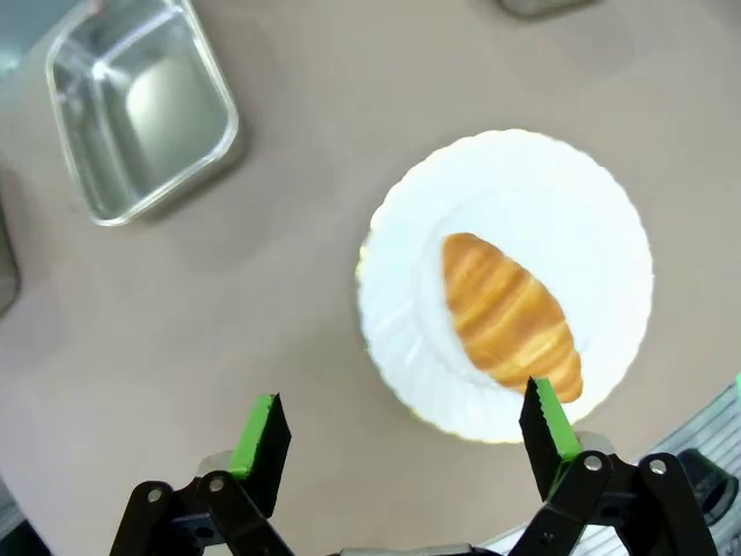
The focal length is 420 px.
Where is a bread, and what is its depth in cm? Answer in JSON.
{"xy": [510, 315], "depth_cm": 25.5}
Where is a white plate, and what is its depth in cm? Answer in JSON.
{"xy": [603, 232], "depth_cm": 27.9}
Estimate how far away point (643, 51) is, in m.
0.273
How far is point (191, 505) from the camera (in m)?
0.089
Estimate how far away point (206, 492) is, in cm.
8.9
